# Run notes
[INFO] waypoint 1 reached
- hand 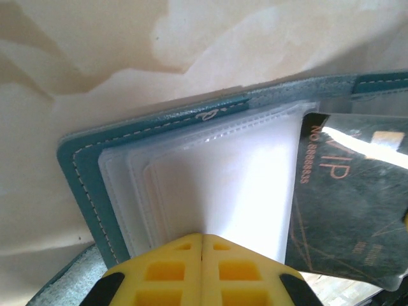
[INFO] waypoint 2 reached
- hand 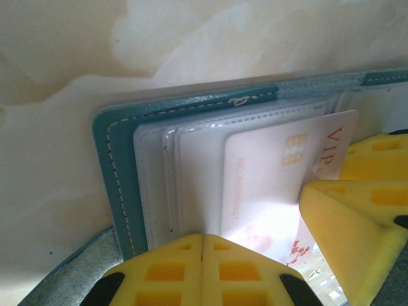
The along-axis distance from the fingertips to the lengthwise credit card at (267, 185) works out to 0.008 metres.
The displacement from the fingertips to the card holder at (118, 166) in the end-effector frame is 0.023 metres to the left, 0.039 metres up and 0.009 metres back.
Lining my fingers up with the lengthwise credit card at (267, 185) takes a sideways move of 0.024 metres to the right.
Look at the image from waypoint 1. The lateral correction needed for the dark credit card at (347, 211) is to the right.
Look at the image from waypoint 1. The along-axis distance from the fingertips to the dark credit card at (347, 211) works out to 0.012 metres.
